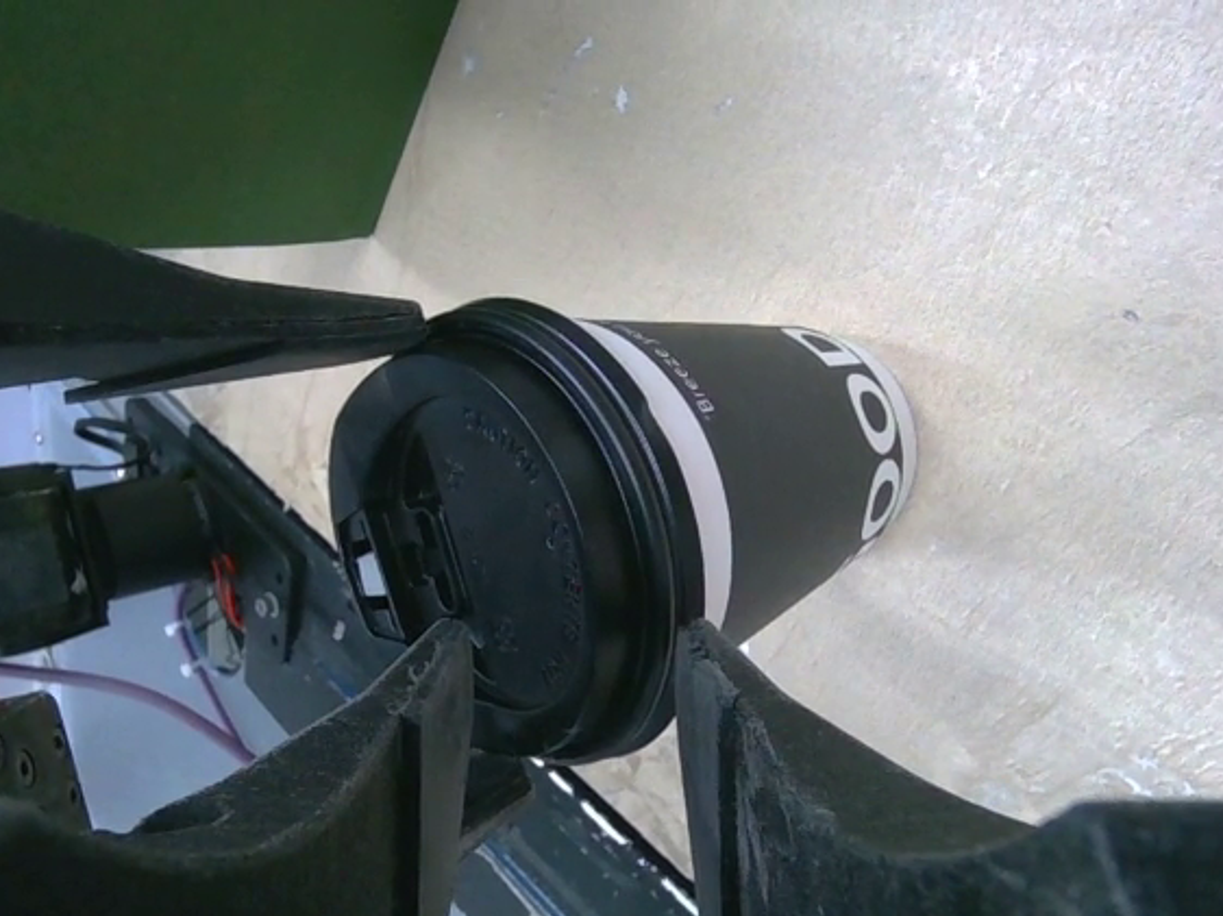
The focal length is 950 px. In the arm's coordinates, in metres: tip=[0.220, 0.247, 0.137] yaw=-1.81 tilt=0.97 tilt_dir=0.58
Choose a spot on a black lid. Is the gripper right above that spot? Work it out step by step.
Black lid: at (499, 538)
Going straight down, the gripper lands at: (598, 624)
Gap right in the image: about -0.023 m
Gap up in the image: about 0.010 m
Image right, in the arm's axes = (cos(yaw), sin(yaw)) = (cos(-1.81), sin(-1.81)) = (-0.237, -0.972)
Image up, in the arm's axes = (-sin(yaw), cos(yaw)) = (0.972, -0.237)
Move = gap right * image right + gap up * image up = -0.023 * (-0.237, -0.972) + 0.010 * (0.972, -0.237) = (0.015, 0.020) m
New position = tip + move = (0.220, 0.247) + (0.015, 0.020) = (0.235, 0.267) m
Distance to move = sqrt(0.015^2 + 0.020^2) = 0.025 m
Lined up (within 0.02 m)? 0.025 >= 0.02, so no
